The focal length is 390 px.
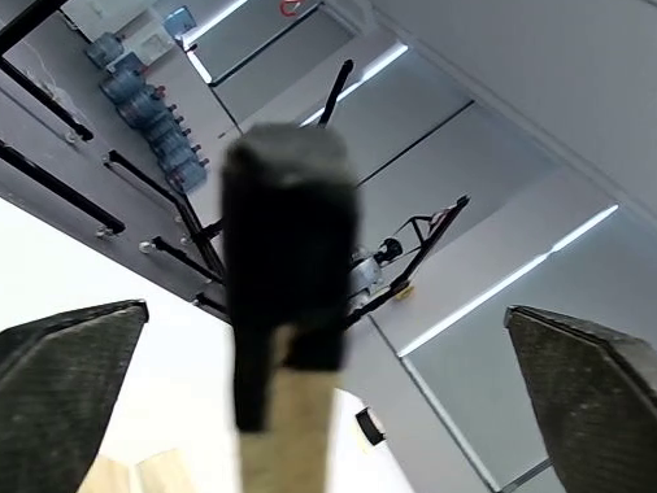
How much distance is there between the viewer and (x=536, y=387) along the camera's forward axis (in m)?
0.082

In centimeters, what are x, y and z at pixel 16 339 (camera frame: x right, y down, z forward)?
(-5.4, 1.6, 6.9)

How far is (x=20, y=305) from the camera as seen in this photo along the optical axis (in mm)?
329

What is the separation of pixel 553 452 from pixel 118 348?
0.315ft

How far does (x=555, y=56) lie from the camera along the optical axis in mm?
2424

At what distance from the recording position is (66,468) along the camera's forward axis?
0.234ft

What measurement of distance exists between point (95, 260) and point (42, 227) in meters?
0.064

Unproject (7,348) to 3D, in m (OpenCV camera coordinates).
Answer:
(-0.055, 0.018, 0.068)

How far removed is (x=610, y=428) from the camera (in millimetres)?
59

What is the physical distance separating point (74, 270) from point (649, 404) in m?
0.490

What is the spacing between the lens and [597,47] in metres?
2.147

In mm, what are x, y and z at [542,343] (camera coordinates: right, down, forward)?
(44, 20, 80)

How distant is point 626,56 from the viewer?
6.647 ft

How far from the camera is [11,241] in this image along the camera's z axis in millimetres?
371

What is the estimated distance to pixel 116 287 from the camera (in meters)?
0.474
